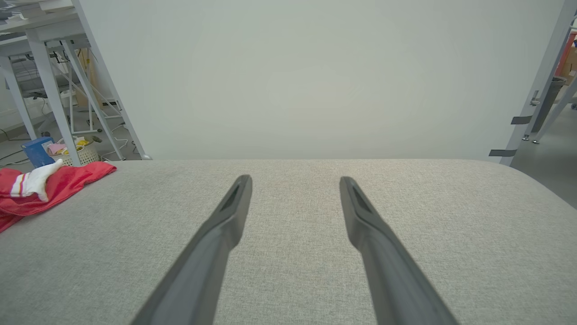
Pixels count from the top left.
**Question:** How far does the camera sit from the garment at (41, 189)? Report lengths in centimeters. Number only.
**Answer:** 37.5

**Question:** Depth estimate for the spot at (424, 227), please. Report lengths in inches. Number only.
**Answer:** 10.9

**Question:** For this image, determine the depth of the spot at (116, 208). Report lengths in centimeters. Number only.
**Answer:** 36.1

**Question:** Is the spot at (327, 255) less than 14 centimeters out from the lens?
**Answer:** no

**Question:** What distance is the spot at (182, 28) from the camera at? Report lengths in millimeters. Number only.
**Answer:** 577

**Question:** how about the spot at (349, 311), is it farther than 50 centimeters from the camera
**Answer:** no

